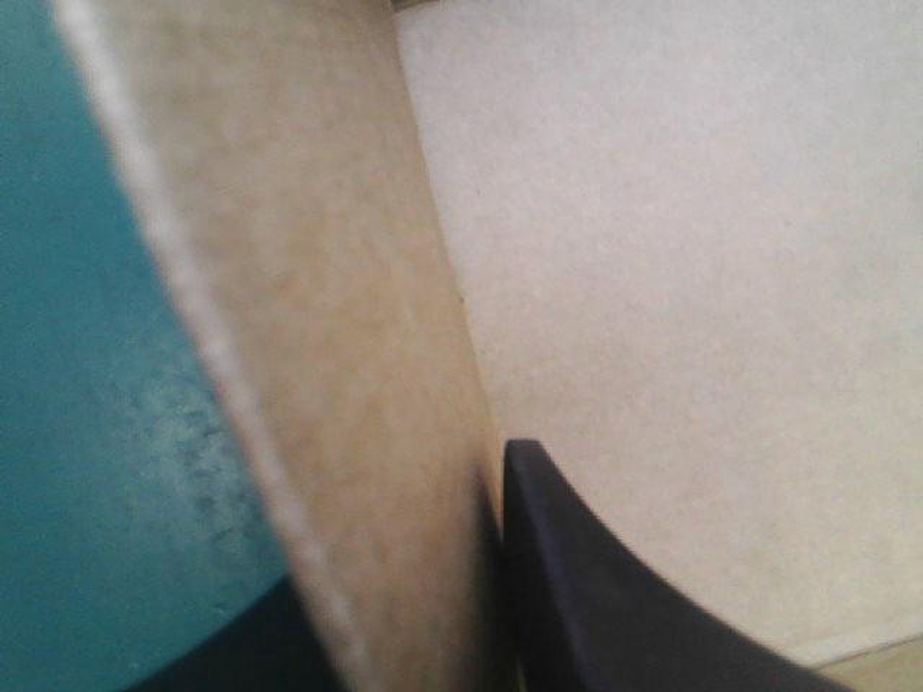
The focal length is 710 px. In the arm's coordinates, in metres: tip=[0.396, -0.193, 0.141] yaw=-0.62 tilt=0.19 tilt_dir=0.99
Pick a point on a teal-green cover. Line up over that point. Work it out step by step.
Teal-green cover: pixel (87, 434)
Spot straight below the gripper: (463, 401)
Offset right in the image ≈ -0.095 m
Offset up in the image ≈ -0.008 m
Image right, in the arm's axes = (cos(yaw), sin(yaw)) = (cos(-0.62), sin(-0.62)) = (0.814, -0.581)
Image up, in the arm's axes = (-sin(yaw), cos(yaw)) = (0.581, 0.814)
Move = offset right * image right + offset up * image up = -0.095 * (0.814, -0.581) + (-0.008) * (0.581, 0.814) = (-0.082, 0.049) m
Target = tip + move = (0.396, -0.193) + (-0.082, 0.049) = (0.314, -0.144) m
Distance to move = sqrt((-0.082)^2 + 0.049^2) = 0.096 m
Lined up to begin with (within 0.02 m)? 0.096 >= 0.02, so no
